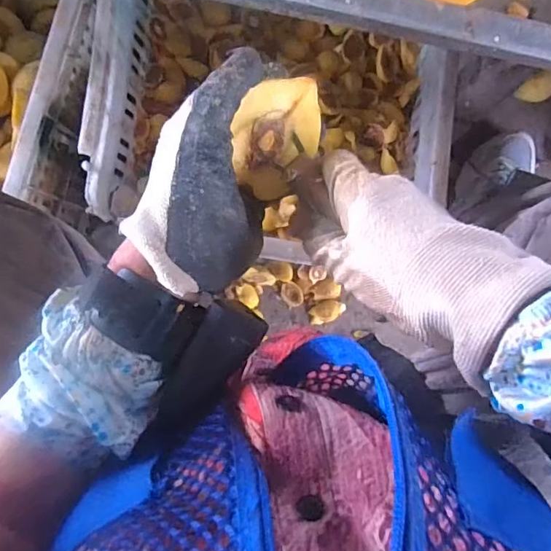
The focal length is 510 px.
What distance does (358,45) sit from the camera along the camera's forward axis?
0.575m

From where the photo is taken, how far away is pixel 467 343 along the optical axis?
24.2cm

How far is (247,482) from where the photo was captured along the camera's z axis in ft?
0.716

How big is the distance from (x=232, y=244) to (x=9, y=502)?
0.169 metres

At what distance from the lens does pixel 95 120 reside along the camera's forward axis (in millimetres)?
502

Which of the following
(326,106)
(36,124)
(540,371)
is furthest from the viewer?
(326,106)

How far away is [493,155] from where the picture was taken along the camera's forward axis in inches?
28.78

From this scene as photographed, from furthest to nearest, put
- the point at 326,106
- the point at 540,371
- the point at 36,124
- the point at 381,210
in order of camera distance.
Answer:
the point at 326,106
the point at 36,124
the point at 381,210
the point at 540,371

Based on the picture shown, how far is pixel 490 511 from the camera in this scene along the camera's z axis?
0.663 feet

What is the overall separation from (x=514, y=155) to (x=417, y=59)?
0.784 ft

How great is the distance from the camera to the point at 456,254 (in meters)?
0.251

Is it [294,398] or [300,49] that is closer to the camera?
[294,398]

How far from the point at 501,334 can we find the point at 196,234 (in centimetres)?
15.7

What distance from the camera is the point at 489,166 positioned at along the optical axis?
2.341ft

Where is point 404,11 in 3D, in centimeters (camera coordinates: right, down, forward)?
(8.3, -17.1, 32.2)

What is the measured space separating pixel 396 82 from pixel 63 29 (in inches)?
14.64

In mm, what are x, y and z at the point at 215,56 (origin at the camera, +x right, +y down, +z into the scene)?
(-73, -264, 588)

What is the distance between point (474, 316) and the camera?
237mm

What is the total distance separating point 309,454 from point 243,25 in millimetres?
524

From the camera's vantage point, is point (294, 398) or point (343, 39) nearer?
point (294, 398)

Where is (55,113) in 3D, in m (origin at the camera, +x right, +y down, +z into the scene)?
(-0.248, -0.184, 0.546)

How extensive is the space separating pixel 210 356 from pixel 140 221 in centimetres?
8.5

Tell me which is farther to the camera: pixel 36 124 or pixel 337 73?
pixel 337 73
